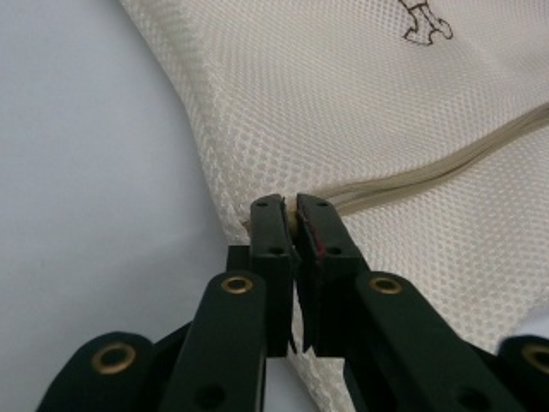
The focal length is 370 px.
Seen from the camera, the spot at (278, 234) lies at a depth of 9 cm.
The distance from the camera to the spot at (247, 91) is 17 cm.
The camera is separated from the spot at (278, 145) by 16 cm.
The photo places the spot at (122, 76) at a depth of 17 cm.
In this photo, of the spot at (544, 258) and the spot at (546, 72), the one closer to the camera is the spot at (544, 258).
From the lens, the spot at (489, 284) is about 17 cm away.
